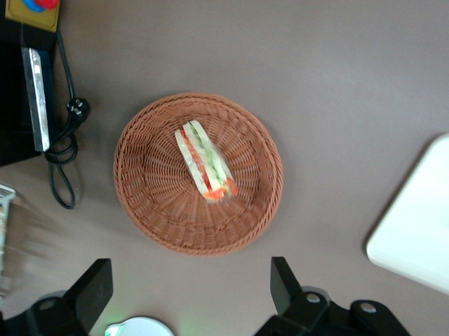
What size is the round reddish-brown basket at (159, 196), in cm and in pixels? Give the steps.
True size: about 28.9 cm
Edge pixels: (114, 174), (282, 174)
Size in the image = 282 - 114 = 168 px
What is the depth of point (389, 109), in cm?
45.5
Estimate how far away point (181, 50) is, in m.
0.461
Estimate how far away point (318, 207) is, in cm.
51.9
